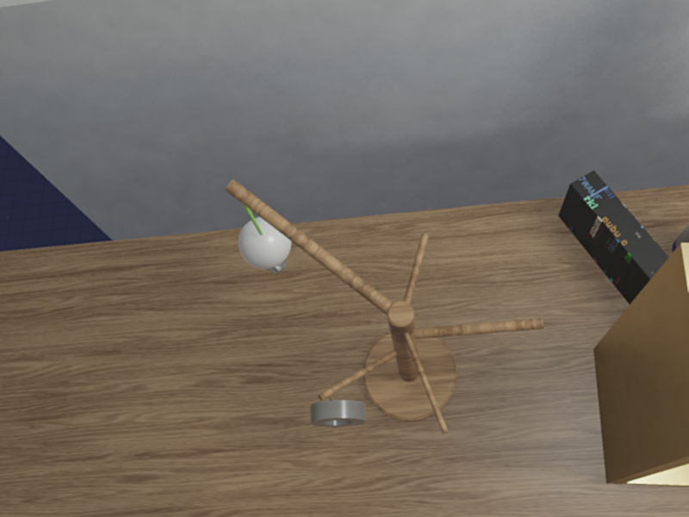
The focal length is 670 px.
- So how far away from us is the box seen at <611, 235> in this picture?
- Around 81.9 centimetres
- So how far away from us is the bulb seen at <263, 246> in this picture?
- Around 72.4 centimetres
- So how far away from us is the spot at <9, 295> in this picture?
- Around 99.3 centimetres
